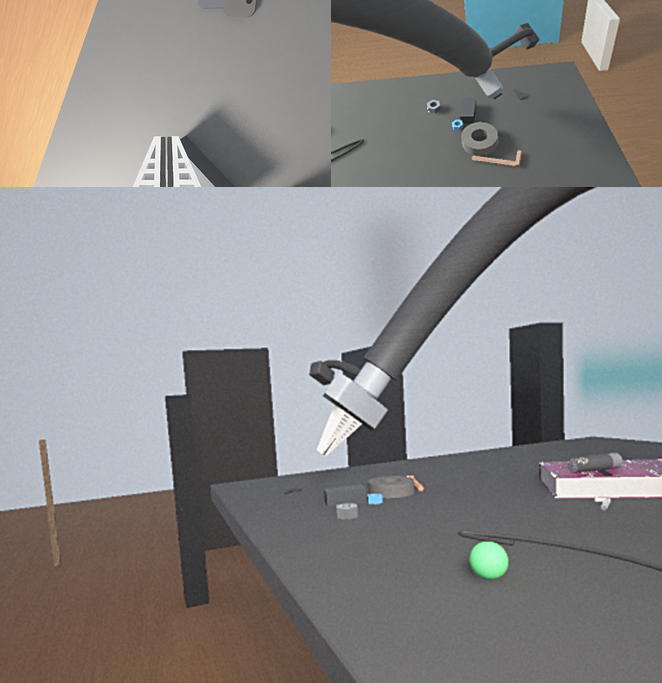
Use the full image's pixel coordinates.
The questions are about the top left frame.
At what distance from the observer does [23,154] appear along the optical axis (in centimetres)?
162.6

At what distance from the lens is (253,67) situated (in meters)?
0.17

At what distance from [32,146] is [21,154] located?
0.14m

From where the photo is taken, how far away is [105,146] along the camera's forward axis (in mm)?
239

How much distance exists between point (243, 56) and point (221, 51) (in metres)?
0.02

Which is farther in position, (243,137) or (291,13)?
(243,137)

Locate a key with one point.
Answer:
(230, 7)

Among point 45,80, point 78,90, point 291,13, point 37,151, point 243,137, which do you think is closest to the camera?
point 291,13

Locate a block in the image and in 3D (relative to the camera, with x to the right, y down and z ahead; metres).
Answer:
(202, 167), at (0.026, 0.052, 0.177)

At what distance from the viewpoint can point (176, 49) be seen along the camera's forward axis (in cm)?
19.1

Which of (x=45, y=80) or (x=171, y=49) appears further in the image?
(x=45, y=80)

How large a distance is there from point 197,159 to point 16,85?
168.7cm

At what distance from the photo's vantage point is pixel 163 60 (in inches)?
7.79

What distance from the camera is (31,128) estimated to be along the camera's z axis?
61.09 inches

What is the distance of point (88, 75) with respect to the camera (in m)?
0.24

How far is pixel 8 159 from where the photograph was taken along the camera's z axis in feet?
5.64

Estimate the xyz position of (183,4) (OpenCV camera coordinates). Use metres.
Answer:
(0.014, -0.065, 0.184)

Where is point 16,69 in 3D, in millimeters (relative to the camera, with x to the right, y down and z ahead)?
(-912, -145, 1549)

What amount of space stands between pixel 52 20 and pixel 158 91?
134.6 centimetres
